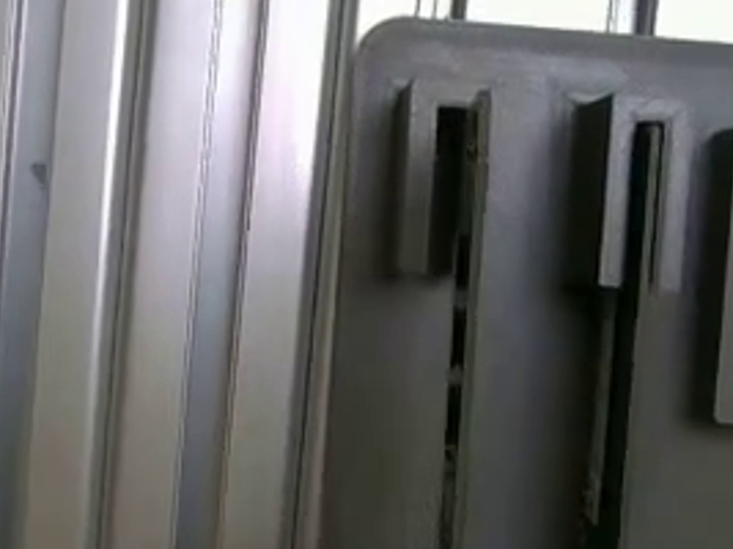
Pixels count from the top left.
1. At what distance from the camera does the spot at pixel (690, 1) appear?
[A] 14 centimeters [B] 22 centimeters
B
2. In this picture, how far from the camera is the spot at pixel (586, 177)?
[A] 21 centimeters [B] 42 centimeters
A
3. Say the depth of the spot at pixel (190, 404).
[A] 31 centimeters [B] 22 centimeters [C] 44 centimeters
B
4. Say the depth of the spot at pixel (48, 382).
[A] 22 centimeters [B] 35 centimeters [C] 8 centimeters [D] 13 centimeters
A
5. Determine whether the spot at pixel (152, 498) is located at a distance greater than 30 centimeters from the camera.
[A] No [B] Yes
A
